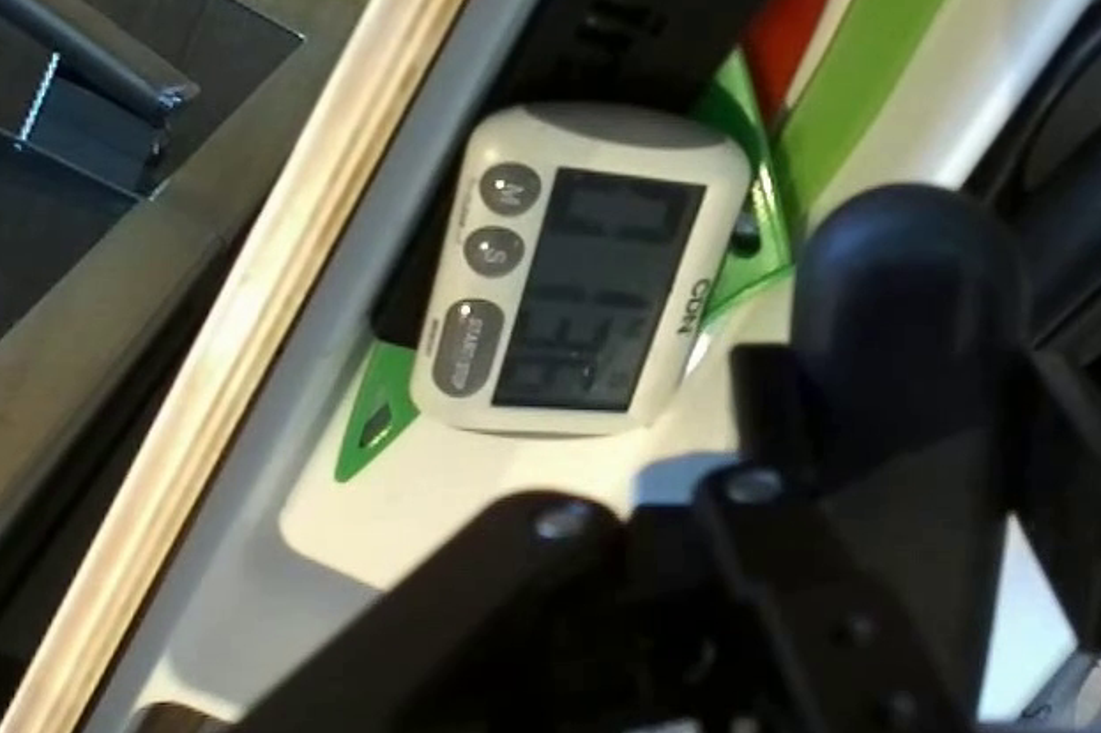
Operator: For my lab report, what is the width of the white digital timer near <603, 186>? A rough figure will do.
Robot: 0.06 metres.
